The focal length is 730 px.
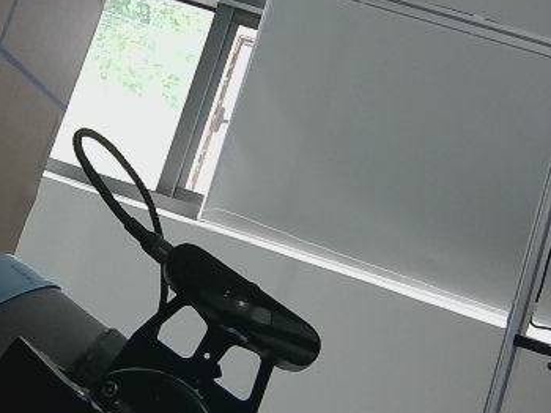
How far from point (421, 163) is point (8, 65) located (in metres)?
1.675

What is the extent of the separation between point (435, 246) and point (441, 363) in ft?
1.198

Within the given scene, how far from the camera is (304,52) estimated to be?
8.090ft

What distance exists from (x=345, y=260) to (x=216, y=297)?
6.821 ft

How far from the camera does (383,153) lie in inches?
96.71

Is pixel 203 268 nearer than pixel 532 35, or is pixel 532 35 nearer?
pixel 203 268

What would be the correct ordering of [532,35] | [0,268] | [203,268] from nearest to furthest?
[203,268] < [0,268] < [532,35]

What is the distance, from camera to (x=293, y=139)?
8.056ft

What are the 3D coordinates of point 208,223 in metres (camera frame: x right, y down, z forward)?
(-0.224, 0.056, 2.447)

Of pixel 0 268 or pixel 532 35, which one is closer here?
pixel 0 268

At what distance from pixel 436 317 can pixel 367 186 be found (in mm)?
462

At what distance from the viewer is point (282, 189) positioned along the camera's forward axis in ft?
8.035

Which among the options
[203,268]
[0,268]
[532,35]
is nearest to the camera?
[203,268]

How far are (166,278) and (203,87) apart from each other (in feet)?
7.589

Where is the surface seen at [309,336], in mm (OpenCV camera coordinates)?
(17, 66, 383)

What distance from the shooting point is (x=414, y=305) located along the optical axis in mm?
2357

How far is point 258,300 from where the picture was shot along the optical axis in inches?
15.17

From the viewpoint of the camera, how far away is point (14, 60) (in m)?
1.041

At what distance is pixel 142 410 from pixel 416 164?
2.158 meters

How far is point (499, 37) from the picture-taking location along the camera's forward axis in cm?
137.9

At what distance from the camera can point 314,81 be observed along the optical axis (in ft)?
8.078

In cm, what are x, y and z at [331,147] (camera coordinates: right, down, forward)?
(18.4, -19.7, 245.6)
